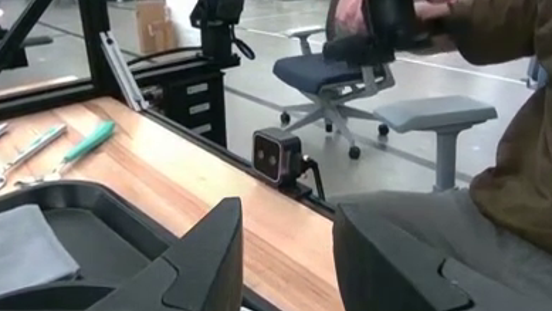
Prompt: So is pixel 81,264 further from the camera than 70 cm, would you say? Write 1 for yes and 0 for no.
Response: 0

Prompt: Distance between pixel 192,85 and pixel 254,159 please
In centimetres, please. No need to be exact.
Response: Around 49 cm.

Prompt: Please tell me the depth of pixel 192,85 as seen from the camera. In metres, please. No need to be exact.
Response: About 0.94 m.

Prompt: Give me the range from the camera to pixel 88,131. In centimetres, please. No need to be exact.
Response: 68 cm from the camera.

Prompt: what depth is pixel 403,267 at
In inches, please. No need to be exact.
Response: It's 3 in away.

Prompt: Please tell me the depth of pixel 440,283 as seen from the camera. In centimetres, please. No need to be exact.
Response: Estimated at 7 cm.

